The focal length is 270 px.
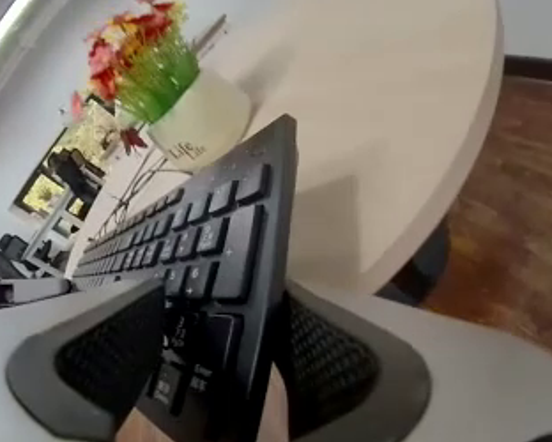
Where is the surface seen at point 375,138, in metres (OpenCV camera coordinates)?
(0.064, -0.048, 0.162)

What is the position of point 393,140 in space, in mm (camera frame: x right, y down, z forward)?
(71, -44, 153)

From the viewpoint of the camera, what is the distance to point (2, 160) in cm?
313.2

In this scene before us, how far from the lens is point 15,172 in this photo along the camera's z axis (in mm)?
3369

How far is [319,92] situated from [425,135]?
120 mm

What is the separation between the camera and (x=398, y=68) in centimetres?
17.4

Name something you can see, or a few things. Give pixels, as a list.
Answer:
- keyboard [214,218]

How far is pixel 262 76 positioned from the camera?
338 mm

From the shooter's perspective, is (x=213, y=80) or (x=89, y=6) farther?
(x=89, y=6)

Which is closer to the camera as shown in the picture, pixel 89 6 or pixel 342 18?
pixel 342 18

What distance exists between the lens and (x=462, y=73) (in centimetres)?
13.5

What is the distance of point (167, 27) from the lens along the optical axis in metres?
0.197

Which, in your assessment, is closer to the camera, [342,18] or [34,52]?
[342,18]

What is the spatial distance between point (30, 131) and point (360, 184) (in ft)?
17.306

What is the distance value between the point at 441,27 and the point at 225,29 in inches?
66.77

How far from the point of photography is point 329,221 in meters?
0.155

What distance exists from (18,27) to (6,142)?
212.6 centimetres

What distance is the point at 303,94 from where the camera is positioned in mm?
243
